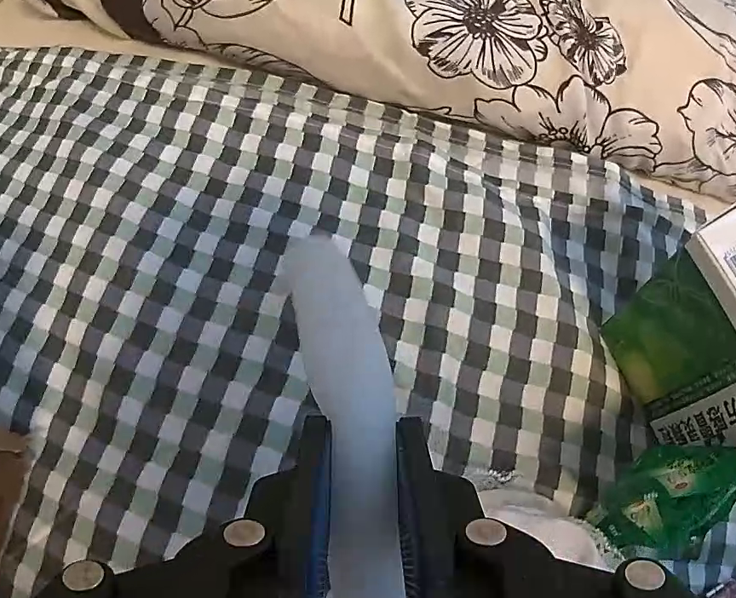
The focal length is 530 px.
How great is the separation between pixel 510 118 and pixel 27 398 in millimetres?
254

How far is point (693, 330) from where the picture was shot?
15.6 centimetres

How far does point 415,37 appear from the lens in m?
0.23

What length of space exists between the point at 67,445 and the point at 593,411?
0.21m

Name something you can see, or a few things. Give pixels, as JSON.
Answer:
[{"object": "curved white band", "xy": [346, 365]}]

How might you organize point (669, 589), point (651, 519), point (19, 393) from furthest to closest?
point (19, 393), point (651, 519), point (669, 589)

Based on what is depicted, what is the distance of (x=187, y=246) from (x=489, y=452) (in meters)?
0.15

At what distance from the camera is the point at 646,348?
187 mm

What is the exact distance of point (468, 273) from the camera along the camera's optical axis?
0.725ft

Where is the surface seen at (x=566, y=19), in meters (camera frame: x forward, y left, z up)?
(0.222, -0.100, 0.139)

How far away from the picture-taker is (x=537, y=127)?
247mm

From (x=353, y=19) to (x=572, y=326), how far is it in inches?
6.77

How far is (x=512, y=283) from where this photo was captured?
220 mm

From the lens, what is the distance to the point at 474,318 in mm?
211

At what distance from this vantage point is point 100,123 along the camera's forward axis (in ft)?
0.78

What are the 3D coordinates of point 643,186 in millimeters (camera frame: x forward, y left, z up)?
(251, -148, 60)

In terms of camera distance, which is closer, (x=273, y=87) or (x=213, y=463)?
(x=213, y=463)

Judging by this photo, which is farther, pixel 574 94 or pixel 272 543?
pixel 574 94
